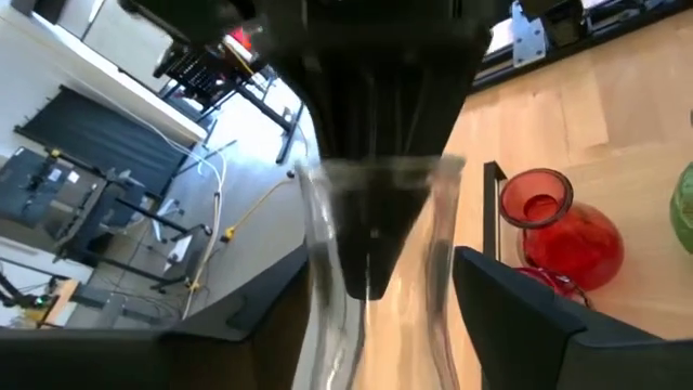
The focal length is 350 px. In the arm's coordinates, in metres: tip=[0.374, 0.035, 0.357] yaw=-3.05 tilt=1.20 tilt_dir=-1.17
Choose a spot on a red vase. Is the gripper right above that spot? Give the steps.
Red vase: pixel (571, 242)
Where the gripper would land: (381, 259)
Offset right in the picture ≈ 0.048 m
Offset up in the picture ≈ 0.073 m
Picture right, in the arm's axes = (cos(yaw), sin(yaw)) = (cos(-3.05), sin(-3.05)) = (-0.996, -0.091)
Picture up, in the arm's axes = (-sin(yaw), cos(yaw)) = (0.091, -0.996)
Move = offset right * picture right + offset up * picture up = 0.048 * (-0.996, -0.091) + 0.073 * (0.091, -0.996) = (-0.041, -0.077) m
Target = tip + move = (0.374, 0.035) + (-0.041, -0.077) = (0.333, -0.042) m
Distance to move = sqrt((-0.041)^2 + (-0.077)^2) = 0.087 m
Lined up (within 0.02 m)? 0.087 >= 0.02, so no
